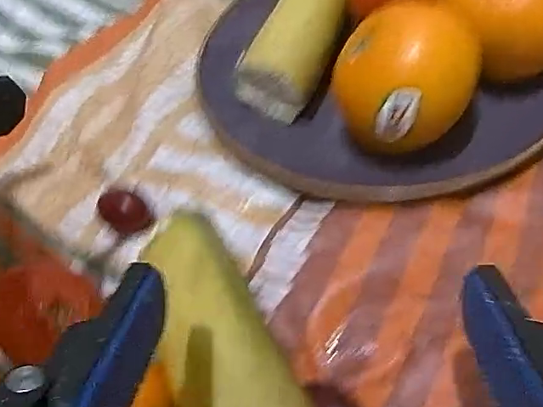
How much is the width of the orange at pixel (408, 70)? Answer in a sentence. It measures about 2.5 inches.
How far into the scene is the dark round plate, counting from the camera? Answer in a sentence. That's 8.2 inches.
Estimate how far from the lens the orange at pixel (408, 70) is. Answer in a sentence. It's 7.4 inches away.
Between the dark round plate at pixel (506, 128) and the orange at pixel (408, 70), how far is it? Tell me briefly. About 2.1 inches, straight-line.
